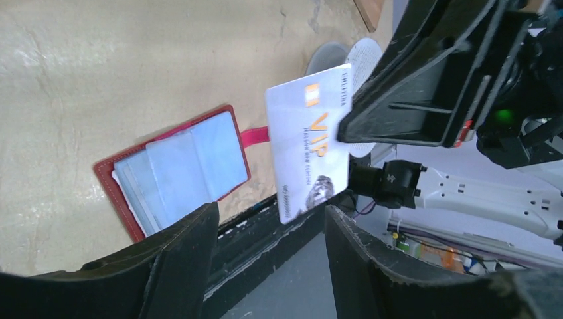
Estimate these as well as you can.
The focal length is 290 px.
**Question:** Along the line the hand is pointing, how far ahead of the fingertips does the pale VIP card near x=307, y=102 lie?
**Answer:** 3.3 centimetres forward.

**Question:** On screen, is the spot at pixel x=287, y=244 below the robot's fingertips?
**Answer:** Yes.

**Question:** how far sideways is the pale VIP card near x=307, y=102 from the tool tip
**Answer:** Roughly 1.9 centimetres to the right for the pale VIP card near x=307, y=102.

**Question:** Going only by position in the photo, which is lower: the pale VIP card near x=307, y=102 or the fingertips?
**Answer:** In the photo, the fingertips appear lower than the pale VIP card near x=307, y=102.

